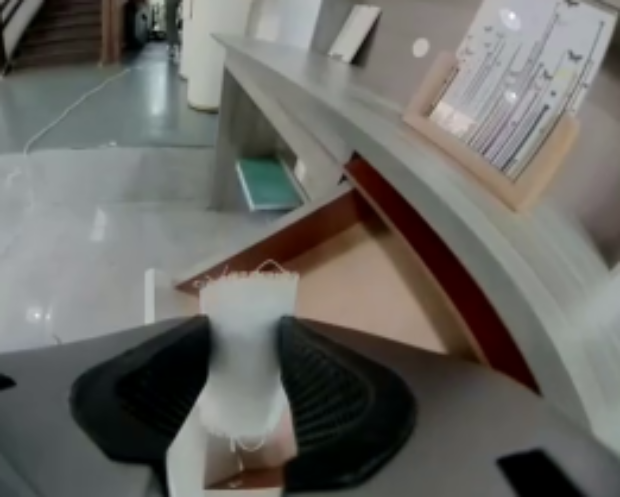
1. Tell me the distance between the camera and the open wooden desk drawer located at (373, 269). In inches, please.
8.3 inches
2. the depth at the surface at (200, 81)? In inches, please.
35.1 inches
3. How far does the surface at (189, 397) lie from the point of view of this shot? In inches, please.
3.2 inches
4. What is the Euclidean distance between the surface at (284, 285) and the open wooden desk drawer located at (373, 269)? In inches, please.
4.8 inches
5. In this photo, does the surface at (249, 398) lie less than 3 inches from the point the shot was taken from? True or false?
False
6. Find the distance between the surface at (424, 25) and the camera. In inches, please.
15.7 inches
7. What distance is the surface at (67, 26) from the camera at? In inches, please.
30.6 inches
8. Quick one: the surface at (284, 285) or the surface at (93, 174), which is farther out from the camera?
The surface at (93, 174)
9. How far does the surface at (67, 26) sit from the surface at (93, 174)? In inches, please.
97.6 inches
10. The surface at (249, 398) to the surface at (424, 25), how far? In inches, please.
29.1 inches
